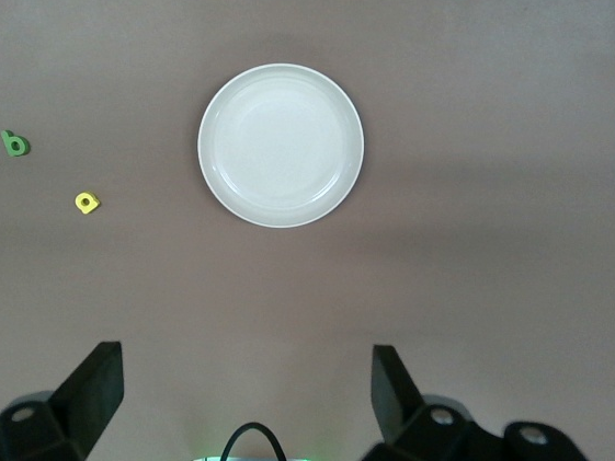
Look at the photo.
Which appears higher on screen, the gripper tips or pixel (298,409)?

the gripper tips

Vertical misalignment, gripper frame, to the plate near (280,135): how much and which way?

9.7 centimeters up

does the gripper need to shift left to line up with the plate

no

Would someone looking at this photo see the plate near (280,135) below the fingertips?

no

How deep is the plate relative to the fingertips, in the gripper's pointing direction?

approximately 37.2 centimeters

